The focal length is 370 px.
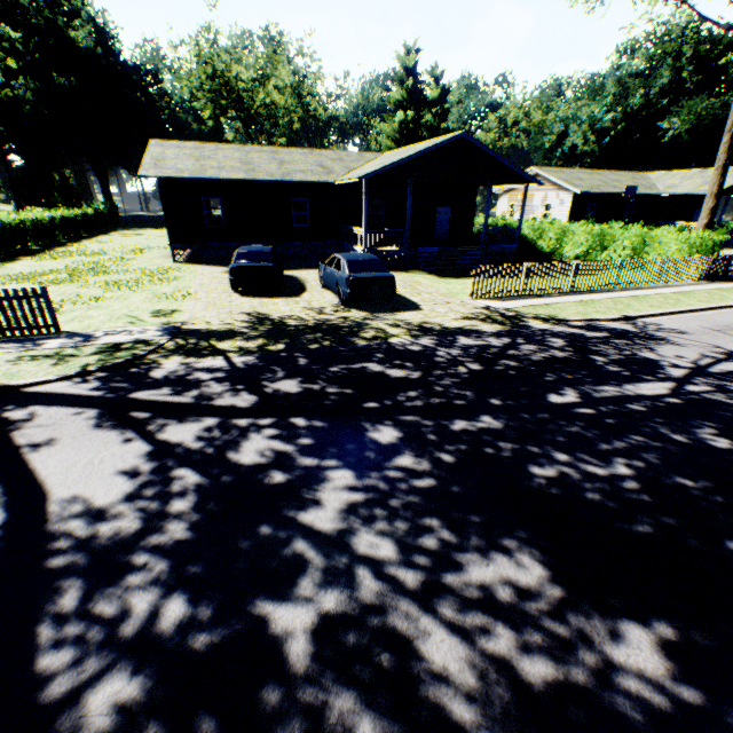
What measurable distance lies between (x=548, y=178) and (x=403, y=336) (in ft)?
112

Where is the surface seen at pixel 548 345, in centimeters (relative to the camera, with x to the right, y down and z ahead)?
(482, -56, 973)

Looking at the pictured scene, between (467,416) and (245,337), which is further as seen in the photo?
(245,337)

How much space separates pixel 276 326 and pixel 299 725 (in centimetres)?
916

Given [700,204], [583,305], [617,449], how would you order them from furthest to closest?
1. [700,204]
2. [583,305]
3. [617,449]

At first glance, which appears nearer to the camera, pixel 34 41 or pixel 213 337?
pixel 213 337

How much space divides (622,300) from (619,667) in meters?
14.4

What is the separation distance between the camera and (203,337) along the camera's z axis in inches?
386

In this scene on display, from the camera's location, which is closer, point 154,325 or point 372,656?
point 372,656

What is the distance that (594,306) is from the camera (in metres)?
13.2

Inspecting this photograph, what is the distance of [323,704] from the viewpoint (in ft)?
8.99

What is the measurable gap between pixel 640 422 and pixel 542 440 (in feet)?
6.71

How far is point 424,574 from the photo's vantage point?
3709mm

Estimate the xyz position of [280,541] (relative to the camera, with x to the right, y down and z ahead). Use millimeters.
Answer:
(-954, 1927, 4043)

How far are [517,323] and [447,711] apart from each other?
10357 millimetres

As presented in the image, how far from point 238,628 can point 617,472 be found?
16.8 ft

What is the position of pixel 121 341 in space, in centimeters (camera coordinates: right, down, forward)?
(-621, -63, 930)

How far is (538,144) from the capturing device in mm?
58500

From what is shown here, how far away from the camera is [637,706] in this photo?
2.77m

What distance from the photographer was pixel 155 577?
3631 mm

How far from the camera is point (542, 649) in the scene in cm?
310

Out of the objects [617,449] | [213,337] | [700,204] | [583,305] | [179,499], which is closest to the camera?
[179,499]

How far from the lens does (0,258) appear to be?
2194 cm
